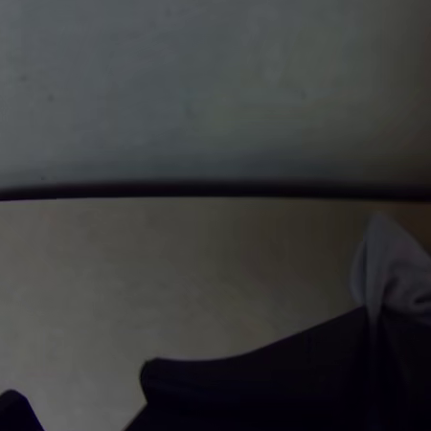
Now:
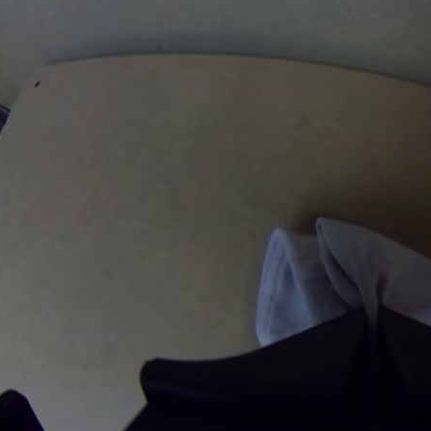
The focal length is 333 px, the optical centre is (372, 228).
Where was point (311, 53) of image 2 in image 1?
[248, 164]
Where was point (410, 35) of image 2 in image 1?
[423, 119]
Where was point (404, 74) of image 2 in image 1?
[416, 176]
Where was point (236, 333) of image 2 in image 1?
out of view
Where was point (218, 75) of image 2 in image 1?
[104, 237]
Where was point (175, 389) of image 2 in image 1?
on the gripper
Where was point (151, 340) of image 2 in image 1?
out of view
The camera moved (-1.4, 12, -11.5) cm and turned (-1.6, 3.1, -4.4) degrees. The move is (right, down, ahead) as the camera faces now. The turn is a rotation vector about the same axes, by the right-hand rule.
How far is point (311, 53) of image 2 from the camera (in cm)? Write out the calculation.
In image 1: (248, 164)
Lens distortion: too large to triangulate
Depth ≈ 27.3 cm
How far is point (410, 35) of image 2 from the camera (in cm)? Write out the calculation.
In image 1: (423, 119)
Lens distortion: too large to triangulate
Depth ≈ 25.8 cm
